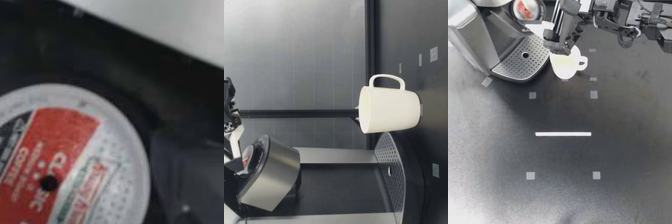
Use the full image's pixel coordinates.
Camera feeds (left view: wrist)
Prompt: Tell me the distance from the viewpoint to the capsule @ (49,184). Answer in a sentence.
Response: The capsule @ (49,184) has a depth from the camera of 16.8 cm.

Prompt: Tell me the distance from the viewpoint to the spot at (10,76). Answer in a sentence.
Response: The spot at (10,76) has a depth from the camera of 18.0 cm.

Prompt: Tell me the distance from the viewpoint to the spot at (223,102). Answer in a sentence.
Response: The spot at (223,102) has a depth from the camera of 18.7 cm.

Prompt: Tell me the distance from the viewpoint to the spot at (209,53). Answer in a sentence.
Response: The spot at (209,53) has a depth from the camera of 13.3 cm.

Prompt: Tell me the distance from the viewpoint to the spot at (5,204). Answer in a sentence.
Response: The spot at (5,204) has a depth from the camera of 16.7 cm.

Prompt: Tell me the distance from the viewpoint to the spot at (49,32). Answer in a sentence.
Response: The spot at (49,32) has a depth from the camera of 18.5 cm.

